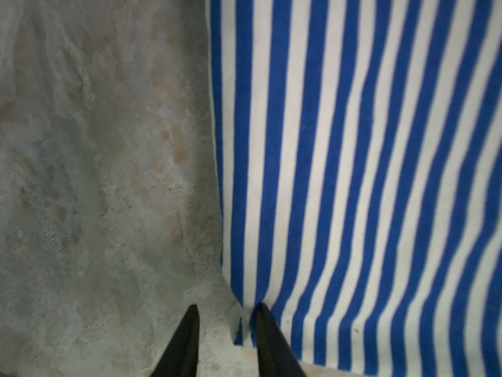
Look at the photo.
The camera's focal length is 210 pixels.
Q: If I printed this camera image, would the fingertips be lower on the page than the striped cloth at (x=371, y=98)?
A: Yes.
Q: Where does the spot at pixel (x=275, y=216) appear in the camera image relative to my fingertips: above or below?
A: Above.
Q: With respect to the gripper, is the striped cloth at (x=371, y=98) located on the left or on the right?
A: Right.
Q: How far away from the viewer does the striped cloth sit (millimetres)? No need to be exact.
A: 75 mm.
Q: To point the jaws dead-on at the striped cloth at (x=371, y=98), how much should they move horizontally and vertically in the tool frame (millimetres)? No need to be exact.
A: Right 53 mm / up 82 mm.
